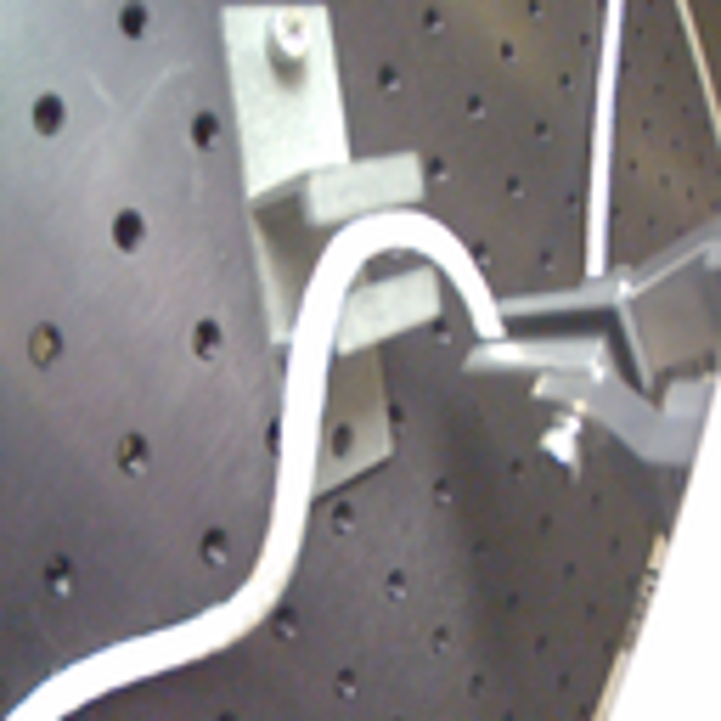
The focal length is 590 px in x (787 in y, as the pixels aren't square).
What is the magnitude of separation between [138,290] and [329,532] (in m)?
0.065

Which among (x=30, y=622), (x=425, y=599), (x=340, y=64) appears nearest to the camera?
(x=30, y=622)

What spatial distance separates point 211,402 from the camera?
0.126 metres

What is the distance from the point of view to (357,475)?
5.99 inches

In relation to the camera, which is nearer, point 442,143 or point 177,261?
point 177,261

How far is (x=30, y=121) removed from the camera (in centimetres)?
10.1

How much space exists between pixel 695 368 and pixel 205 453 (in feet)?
0.879

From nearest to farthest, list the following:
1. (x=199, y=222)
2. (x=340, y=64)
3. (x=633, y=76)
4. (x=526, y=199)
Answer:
1. (x=199, y=222)
2. (x=340, y=64)
3. (x=526, y=199)
4. (x=633, y=76)

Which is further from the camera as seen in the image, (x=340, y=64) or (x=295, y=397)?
(x=340, y=64)

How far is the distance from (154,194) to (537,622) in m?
0.168

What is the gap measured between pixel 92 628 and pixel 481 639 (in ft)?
0.402

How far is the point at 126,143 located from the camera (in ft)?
0.371

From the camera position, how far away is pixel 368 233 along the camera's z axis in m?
0.112

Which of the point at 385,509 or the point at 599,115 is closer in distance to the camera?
the point at 385,509

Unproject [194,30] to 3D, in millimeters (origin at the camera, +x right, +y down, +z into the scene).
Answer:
(-38, -56, 121)

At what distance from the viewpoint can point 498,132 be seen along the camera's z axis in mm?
184

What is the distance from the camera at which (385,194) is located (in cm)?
11.8

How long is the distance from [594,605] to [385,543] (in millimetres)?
122

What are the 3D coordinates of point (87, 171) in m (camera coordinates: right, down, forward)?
(-0.056, -0.029, 0.108)

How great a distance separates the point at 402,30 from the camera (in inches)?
6.23

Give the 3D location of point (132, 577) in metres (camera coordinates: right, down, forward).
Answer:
(-0.049, 0.034, 0.115)

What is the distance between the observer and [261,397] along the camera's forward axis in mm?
134

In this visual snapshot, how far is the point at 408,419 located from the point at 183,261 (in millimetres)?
70
